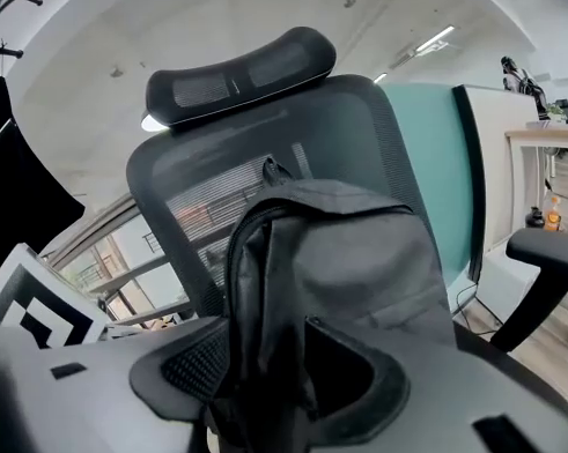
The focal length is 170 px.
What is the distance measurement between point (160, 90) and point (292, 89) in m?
0.236

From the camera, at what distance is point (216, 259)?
0.251 metres

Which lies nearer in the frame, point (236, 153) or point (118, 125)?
point (236, 153)

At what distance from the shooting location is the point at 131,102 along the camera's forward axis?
1921mm

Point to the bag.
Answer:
(344, 264)

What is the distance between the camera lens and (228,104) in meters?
0.273

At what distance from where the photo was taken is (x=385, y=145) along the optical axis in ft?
0.956

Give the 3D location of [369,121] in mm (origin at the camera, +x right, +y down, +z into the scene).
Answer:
(163, -197, 291)

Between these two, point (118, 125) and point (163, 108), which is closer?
point (163, 108)

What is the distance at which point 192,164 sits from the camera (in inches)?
10.22

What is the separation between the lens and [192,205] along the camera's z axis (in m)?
0.255

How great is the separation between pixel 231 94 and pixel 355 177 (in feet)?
0.885

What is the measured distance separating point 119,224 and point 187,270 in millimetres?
432

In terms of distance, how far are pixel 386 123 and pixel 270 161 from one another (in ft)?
0.798

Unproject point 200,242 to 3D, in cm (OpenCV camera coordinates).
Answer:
(-12.8, 2.4, 25.2)

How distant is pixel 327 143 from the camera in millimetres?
289

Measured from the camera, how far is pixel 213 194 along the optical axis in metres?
0.261

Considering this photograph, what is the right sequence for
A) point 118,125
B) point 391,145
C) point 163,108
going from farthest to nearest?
point 118,125 → point 391,145 → point 163,108
